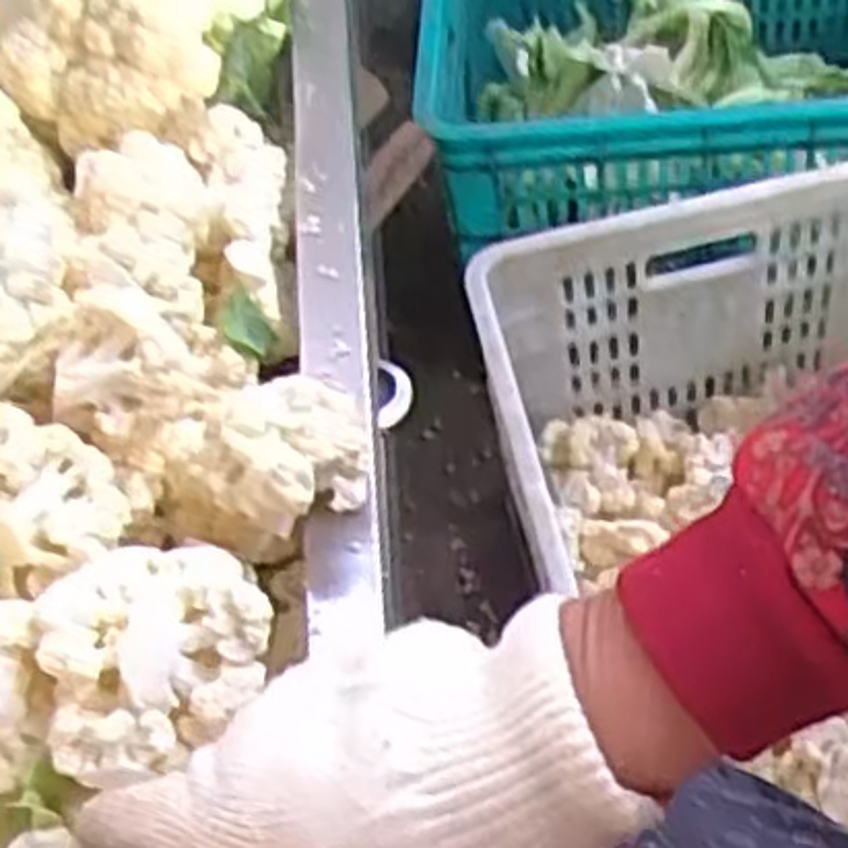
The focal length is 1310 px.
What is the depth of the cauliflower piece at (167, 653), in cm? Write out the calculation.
Edge pixels: (134, 545), (134, 782)
Real size: about 9.2 cm
Apparent size = 782 - 545 = 237 px
Depth = focal length * real size / apparent size = 1310 * 9.2 / 237 = 50.9 cm
